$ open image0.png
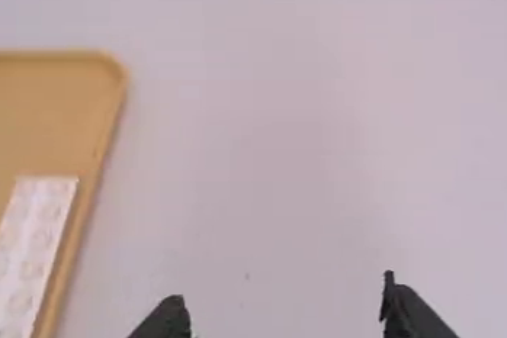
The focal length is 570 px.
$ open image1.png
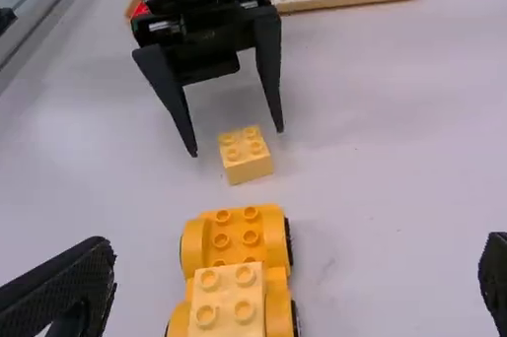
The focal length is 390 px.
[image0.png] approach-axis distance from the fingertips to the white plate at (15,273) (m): 0.126
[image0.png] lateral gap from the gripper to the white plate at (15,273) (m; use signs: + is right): -0.121
